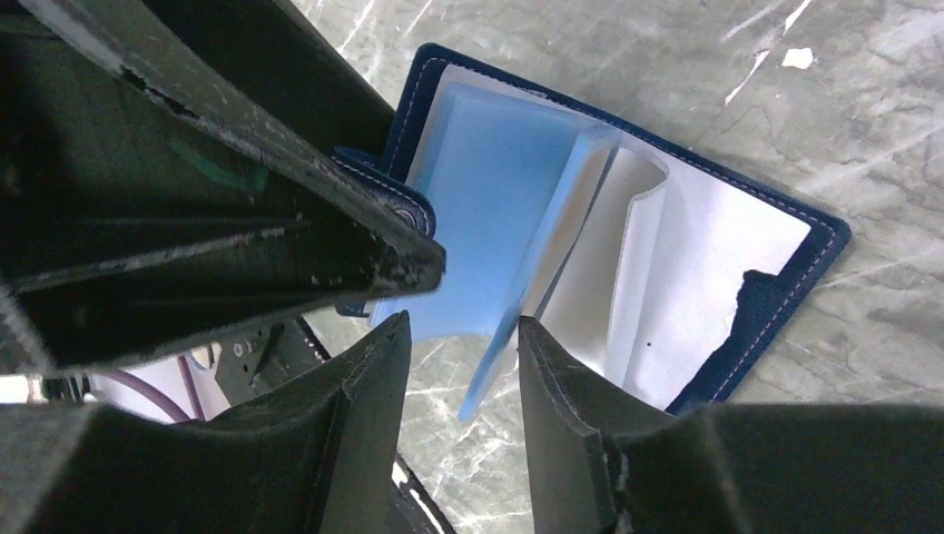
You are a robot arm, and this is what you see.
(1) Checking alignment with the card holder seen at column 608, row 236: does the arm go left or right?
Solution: Right
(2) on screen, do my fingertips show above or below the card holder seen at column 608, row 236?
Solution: Below
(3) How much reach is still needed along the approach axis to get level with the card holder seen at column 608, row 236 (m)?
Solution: 0.043 meters
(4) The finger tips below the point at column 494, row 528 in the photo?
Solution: No
